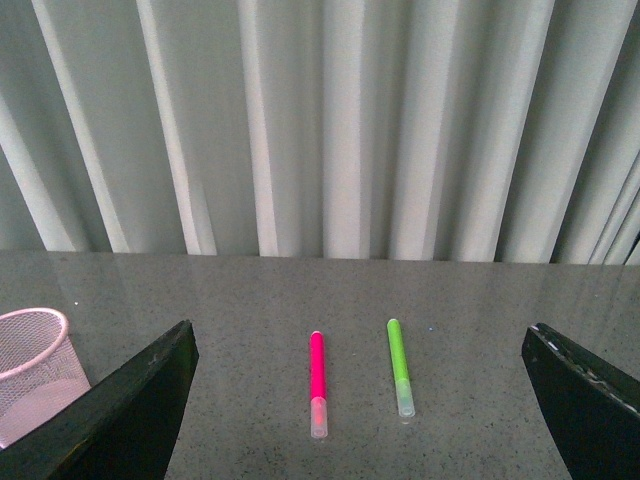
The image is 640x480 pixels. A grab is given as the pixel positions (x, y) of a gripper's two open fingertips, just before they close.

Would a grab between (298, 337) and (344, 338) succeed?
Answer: No

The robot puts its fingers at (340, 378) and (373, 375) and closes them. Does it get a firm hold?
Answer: No

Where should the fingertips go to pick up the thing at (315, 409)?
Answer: [[301, 380], [334, 380]]

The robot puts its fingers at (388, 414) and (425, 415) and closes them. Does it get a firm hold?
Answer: No

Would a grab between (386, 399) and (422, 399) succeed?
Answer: No

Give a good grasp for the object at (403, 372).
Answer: [[381, 365], [414, 365]]

